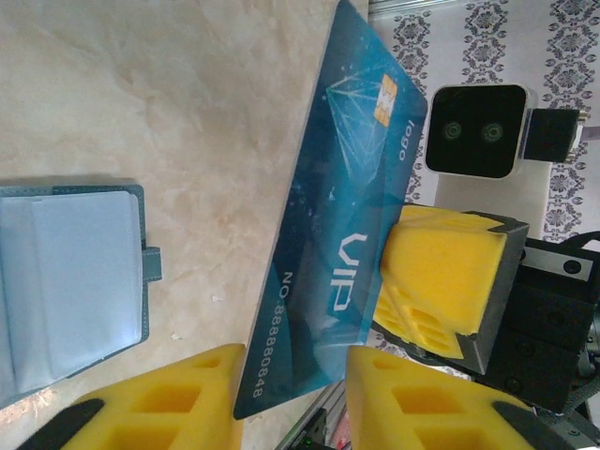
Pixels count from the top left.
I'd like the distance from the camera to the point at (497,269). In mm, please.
roughly 109 mm

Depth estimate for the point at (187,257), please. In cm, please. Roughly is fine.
roughly 29 cm

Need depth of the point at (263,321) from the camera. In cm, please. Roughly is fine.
roughly 7 cm

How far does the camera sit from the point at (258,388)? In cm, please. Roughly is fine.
roughly 8 cm

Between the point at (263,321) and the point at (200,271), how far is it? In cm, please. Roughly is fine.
roughly 24 cm

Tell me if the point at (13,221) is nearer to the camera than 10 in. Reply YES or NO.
YES

